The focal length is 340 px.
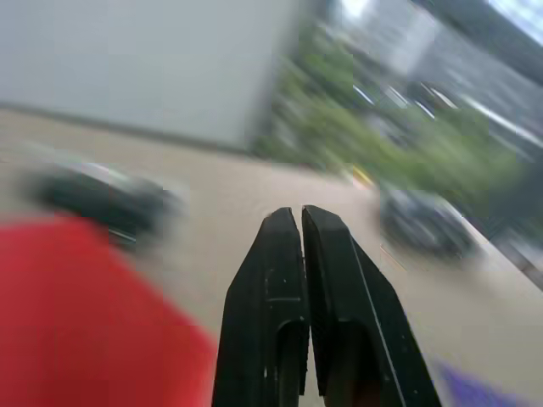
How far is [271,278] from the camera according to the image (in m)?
0.067

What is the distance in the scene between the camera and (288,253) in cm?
7.2

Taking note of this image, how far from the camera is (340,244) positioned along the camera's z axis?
0.241 ft

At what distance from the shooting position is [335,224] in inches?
3.15

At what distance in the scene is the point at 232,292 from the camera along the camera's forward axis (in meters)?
0.066

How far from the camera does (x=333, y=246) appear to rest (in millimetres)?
73
